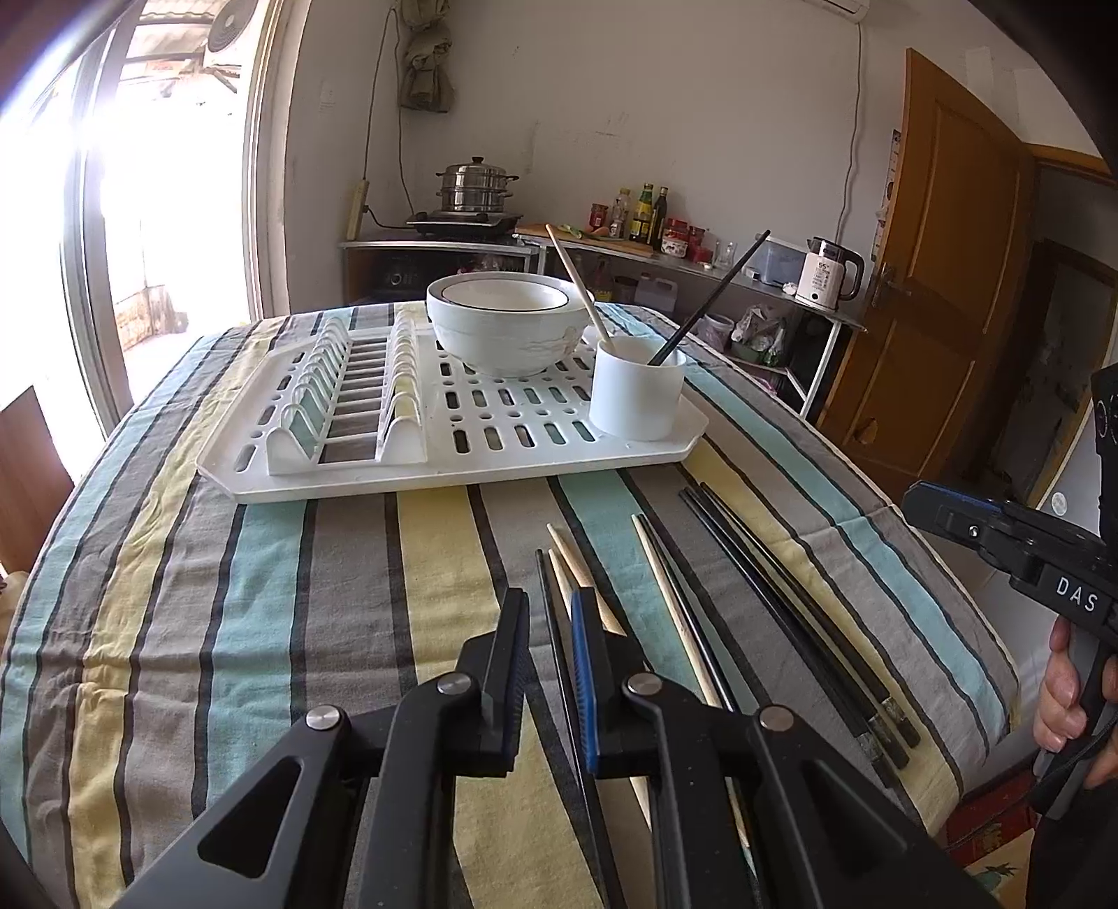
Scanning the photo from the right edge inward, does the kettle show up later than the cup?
no
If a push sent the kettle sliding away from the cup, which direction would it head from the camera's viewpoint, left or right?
right
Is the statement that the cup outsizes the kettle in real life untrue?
yes
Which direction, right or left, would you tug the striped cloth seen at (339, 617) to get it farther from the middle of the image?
left
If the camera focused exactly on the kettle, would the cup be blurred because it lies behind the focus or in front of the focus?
in front of the focus
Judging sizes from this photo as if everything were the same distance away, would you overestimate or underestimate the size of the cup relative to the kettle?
overestimate
